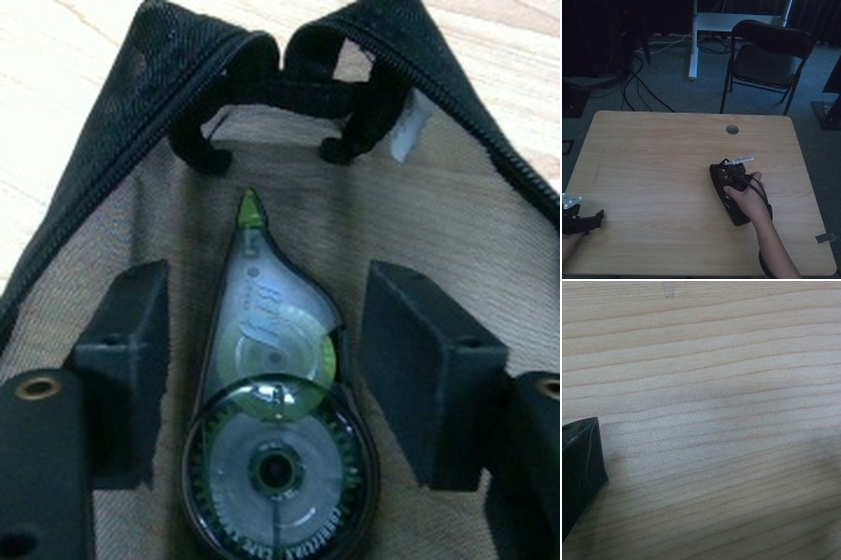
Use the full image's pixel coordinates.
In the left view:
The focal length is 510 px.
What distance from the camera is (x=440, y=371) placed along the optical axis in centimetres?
7.5

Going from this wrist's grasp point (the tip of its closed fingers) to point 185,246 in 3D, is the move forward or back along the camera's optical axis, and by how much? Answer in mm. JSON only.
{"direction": "forward", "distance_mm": 43}

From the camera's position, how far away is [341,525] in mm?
100

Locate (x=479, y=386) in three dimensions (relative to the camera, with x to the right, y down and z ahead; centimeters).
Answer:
(2.8, 1.5, 7.5)

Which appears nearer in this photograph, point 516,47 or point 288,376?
point 288,376

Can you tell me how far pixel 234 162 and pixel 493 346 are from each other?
112 millimetres

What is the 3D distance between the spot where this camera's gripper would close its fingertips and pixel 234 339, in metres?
0.011

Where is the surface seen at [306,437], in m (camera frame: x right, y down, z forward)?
(0.005, 0.032, 0.105)

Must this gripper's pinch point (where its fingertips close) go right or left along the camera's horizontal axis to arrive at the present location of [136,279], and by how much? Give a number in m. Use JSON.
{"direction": "left", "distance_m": 0.022}

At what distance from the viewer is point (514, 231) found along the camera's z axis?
0.167 metres

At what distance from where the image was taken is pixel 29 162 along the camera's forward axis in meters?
0.159

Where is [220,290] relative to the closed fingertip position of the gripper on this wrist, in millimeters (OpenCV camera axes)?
(-10, -4, 17)

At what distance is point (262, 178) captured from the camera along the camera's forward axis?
16.4 centimetres

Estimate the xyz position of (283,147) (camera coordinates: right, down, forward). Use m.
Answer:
(0.001, -0.043, 0.168)

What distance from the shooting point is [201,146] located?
0.509 ft

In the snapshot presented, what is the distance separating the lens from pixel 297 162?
0.549 ft

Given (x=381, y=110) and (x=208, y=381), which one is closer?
(x=208, y=381)

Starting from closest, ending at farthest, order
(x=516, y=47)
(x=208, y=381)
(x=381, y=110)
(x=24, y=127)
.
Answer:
(x=208, y=381) → (x=381, y=110) → (x=24, y=127) → (x=516, y=47)

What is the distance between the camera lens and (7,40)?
0.173 meters

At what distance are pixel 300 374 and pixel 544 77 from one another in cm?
14.5

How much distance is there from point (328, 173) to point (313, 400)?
0.275ft

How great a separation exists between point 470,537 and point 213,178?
12.5 cm

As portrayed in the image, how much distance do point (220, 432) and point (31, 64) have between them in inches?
5.83

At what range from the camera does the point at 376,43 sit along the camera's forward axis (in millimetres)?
86

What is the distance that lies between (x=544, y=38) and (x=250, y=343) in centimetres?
16.0

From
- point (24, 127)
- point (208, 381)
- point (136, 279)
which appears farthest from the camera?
point (24, 127)

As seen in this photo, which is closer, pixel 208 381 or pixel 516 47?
pixel 208 381
